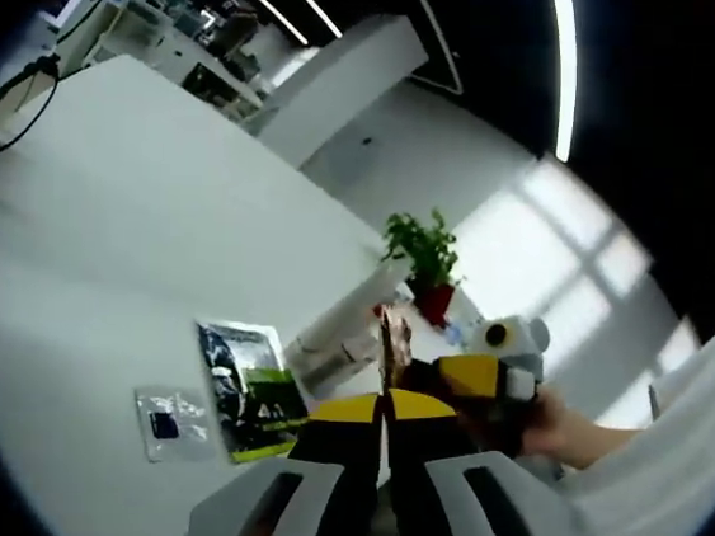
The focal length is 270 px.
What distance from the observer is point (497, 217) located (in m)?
2.396

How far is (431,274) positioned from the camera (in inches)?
43.95

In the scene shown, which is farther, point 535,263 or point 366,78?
point 366,78

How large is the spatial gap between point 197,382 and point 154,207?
25.3 cm

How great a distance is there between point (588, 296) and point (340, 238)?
92.42 inches

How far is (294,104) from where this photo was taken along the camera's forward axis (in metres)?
2.425

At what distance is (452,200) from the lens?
104.80 inches

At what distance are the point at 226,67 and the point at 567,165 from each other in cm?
386.4

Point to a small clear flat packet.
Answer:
(172, 419)

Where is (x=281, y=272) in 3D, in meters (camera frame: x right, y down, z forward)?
(-0.140, 0.008, 0.481)

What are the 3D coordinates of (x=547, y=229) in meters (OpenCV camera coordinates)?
(1.828, -0.377, 2.110)

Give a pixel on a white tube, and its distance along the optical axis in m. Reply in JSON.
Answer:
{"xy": [343, 327], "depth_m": 0.314}

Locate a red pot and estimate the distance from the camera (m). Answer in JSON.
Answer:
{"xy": [434, 302], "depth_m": 1.181}

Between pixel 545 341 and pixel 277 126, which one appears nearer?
pixel 545 341

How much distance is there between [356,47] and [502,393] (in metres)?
3.114

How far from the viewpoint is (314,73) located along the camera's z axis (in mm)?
2326

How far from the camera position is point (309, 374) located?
1.054ft

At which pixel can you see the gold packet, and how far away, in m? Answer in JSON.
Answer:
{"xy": [391, 346], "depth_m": 0.129}

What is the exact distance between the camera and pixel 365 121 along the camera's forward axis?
11.403 feet

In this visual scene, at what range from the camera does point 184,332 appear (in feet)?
0.760

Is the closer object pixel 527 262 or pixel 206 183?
pixel 206 183

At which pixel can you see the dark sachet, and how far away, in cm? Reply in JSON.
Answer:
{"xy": [252, 390], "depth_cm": 24.7}
